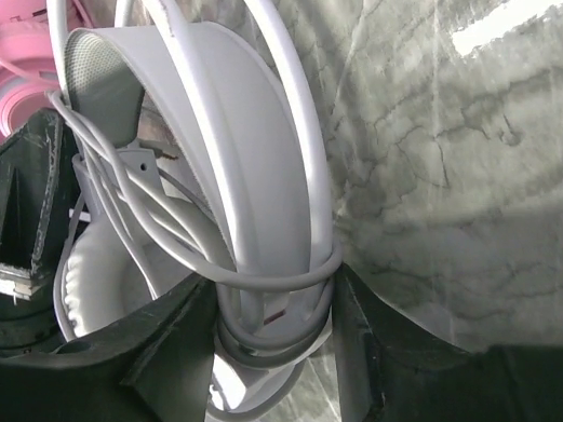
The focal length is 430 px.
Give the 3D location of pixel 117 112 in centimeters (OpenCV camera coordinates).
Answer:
(-7.9, -4.7, 20.6)

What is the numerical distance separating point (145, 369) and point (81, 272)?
0.15m

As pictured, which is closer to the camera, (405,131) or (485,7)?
(485,7)

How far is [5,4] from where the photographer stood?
0.942ft

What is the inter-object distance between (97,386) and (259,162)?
0.08 m

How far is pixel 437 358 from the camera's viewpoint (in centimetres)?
6.7

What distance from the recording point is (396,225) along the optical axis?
123 mm

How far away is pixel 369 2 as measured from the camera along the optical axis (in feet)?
0.33

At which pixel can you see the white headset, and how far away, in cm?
(245, 158), 12.2 cm

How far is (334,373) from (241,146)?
13.5cm

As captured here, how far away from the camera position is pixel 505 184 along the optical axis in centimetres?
8.7

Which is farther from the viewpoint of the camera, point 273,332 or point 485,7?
point 273,332

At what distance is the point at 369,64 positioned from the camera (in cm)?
10.7

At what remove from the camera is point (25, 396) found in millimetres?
47

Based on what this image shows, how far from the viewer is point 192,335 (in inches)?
4.41

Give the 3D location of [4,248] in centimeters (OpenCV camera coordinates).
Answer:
(-14.1, 1.9, 21.7)

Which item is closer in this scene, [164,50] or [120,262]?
[164,50]

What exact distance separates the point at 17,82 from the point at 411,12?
0.915ft
